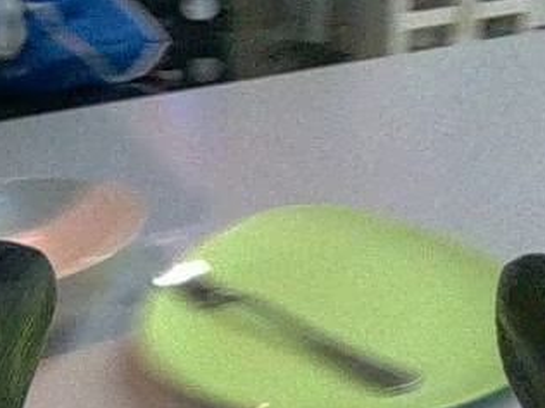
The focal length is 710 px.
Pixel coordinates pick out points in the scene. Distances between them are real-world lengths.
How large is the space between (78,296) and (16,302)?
284 mm

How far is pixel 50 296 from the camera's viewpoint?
9.9cm

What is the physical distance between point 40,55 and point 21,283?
2.819 feet

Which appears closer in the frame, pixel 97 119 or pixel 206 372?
pixel 206 372

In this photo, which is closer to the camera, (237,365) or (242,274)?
(237,365)

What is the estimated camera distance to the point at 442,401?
0.316 meters

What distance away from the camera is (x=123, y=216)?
40.9 centimetres

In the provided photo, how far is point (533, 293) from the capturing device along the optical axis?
0.094 metres

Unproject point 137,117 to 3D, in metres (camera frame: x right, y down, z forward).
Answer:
(-0.155, -0.098, 0.794)

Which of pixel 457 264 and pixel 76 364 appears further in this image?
pixel 457 264

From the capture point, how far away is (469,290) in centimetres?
41.0

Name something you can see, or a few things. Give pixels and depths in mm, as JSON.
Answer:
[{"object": "plate", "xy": [325, 314], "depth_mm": 393}]

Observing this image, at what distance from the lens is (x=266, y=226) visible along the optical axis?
1.598 feet

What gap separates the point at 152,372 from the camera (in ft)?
1.130

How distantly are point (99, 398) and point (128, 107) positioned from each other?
54.5 cm

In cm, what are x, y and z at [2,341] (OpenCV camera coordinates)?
(-3.2, 1.6, 7.9)

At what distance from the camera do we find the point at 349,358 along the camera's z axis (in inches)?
13.94

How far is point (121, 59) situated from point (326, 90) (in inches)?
11.22
